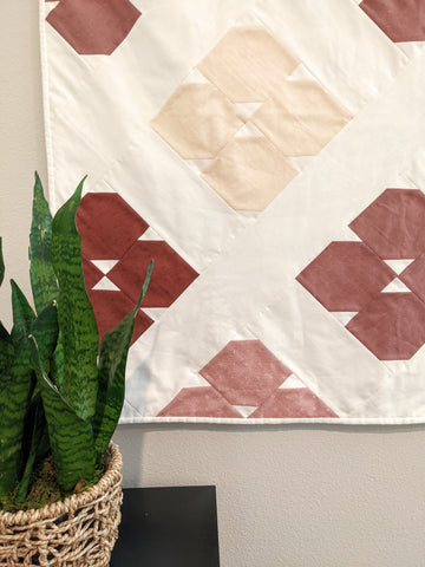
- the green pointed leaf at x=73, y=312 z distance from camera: 0.917m.
